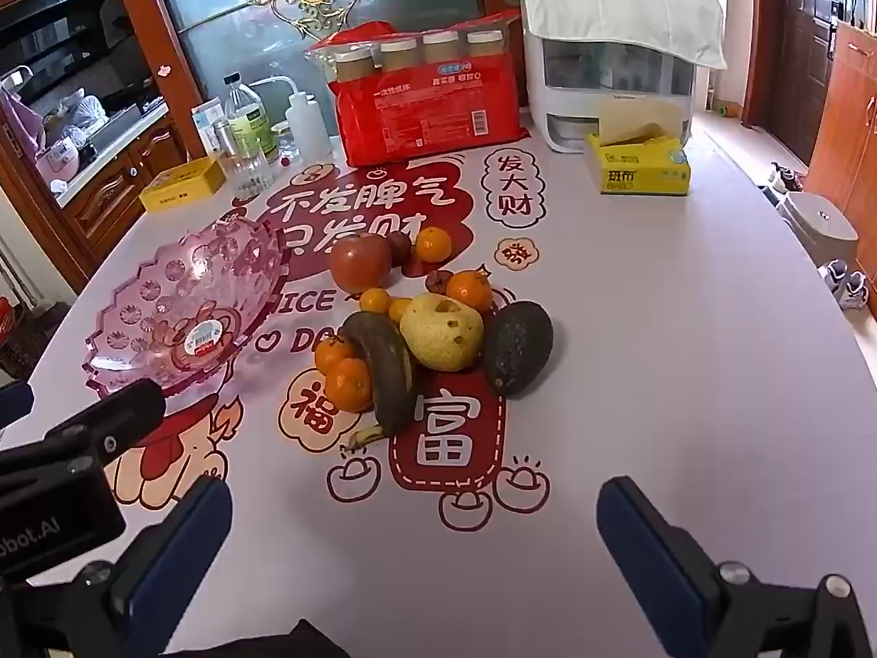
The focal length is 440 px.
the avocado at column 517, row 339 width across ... 0.05 m
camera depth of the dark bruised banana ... 0.37 m
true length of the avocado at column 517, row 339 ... 0.08 m
